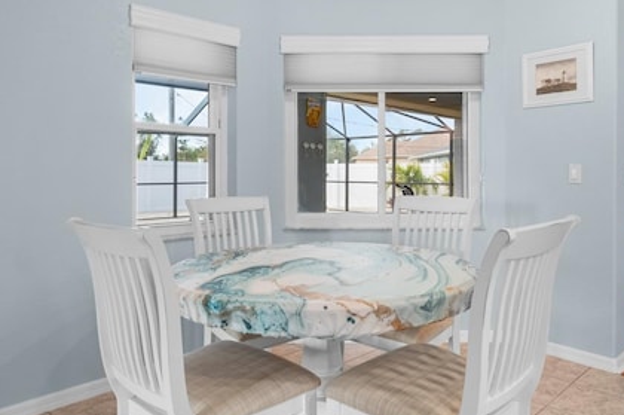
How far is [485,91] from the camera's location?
306 cm

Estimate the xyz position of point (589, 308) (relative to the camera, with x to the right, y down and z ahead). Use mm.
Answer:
(1544, 561, 2688)

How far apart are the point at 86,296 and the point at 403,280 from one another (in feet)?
5.71

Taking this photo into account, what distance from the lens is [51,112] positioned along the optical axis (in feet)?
7.75

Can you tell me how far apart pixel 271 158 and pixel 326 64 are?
71 centimetres

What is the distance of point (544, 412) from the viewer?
217 centimetres

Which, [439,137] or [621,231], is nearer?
[621,231]

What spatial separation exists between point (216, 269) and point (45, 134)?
126 centimetres

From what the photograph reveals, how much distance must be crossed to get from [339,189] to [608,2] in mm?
1890

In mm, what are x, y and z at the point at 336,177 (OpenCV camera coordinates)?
(173, -207, 3382)

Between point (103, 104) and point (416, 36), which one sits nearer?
point (103, 104)

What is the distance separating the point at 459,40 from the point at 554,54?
22.3 inches

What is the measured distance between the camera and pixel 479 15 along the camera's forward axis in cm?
299

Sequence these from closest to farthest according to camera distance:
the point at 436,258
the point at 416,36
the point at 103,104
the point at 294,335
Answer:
the point at 294,335, the point at 436,258, the point at 103,104, the point at 416,36

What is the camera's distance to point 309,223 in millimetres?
3315

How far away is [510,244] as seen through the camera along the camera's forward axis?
107 cm

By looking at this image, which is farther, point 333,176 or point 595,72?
point 333,176

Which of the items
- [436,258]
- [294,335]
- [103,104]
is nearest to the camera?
[294,335]

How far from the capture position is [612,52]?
2.51 meters

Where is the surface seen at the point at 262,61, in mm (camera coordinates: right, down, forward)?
(-325, -964, 3240)

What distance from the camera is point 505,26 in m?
2.95

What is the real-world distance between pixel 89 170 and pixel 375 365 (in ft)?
5.79

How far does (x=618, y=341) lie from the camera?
2.62 metres
